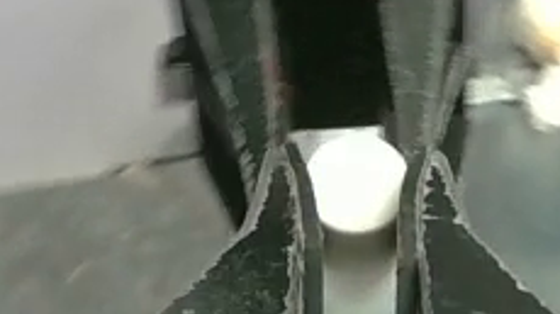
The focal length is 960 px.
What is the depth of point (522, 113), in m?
0.927
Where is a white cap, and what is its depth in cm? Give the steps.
Pixel: (356, 169)
Opposite edges: (312, 182), (402, 182)
Span in the image = 402 − 312 = 90 px
Actual span ≈ 1.2 cm
Depth = focal length × actual span / span in the image = 960 × 1.2 / 90 = 12.8 cm
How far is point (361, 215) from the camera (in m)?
0.115
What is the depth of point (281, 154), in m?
0.175
